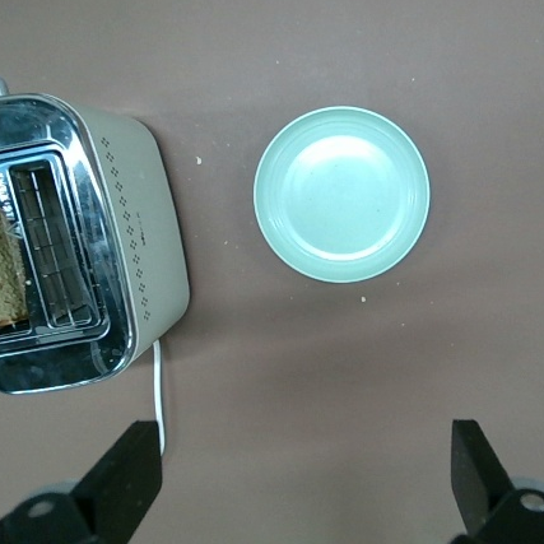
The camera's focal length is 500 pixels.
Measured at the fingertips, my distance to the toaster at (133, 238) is 33.4 centimeters.
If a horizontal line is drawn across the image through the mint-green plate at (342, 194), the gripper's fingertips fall below it.
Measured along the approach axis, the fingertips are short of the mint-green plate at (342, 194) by 42.1 centimeters.
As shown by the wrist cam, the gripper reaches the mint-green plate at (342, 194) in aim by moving up.
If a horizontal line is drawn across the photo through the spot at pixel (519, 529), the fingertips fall above it.
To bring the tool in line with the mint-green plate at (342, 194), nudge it right.
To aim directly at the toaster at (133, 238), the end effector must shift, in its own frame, up.
